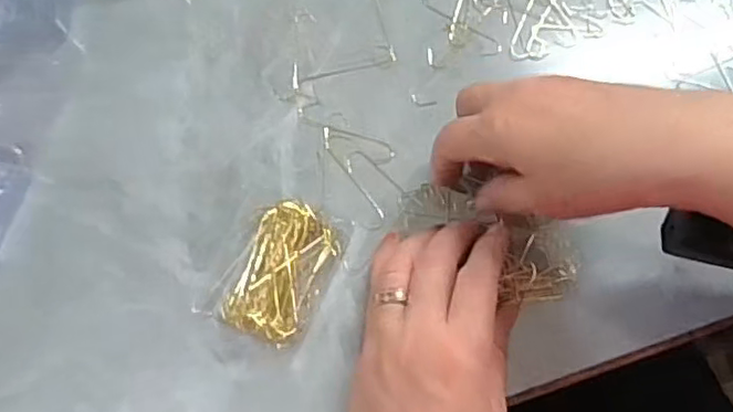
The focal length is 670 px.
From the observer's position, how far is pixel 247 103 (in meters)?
0.41

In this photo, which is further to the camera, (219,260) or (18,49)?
(18,49)

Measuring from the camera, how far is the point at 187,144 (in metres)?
0.41

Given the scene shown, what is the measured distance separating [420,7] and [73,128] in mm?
224

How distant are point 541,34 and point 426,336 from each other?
0.21 m

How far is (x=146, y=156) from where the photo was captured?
1.342ft

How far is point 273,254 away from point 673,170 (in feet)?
0.69

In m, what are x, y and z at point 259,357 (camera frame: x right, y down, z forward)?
(-0.053, 0.076, 0.361)

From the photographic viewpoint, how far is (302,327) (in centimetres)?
36.0

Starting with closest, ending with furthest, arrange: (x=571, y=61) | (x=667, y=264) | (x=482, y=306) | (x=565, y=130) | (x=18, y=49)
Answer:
(x=565, y=130), (x=482, y=306), (x=667, y=264), (x=571, y=61), (x=18, y=49)

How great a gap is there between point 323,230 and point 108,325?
0.393ft

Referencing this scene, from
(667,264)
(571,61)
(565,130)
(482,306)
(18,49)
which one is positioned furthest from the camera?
(18,49)

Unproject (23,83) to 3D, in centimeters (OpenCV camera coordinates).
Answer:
(-20.7, -7.7, 43.2)

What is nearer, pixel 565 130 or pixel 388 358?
pixel 565 130

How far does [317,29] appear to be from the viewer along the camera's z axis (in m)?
0.43

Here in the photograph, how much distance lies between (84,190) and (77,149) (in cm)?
2.8

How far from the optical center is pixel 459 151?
330 mm

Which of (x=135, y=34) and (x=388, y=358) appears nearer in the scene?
(x=388, y=358)

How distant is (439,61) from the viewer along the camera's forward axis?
0.41 m

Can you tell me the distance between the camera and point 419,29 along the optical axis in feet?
1.37

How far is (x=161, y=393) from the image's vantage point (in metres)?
0.36

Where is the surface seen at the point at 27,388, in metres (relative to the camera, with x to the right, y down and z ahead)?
(-0.168, 0.090, 0.371)

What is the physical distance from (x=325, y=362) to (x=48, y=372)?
14.1 cm
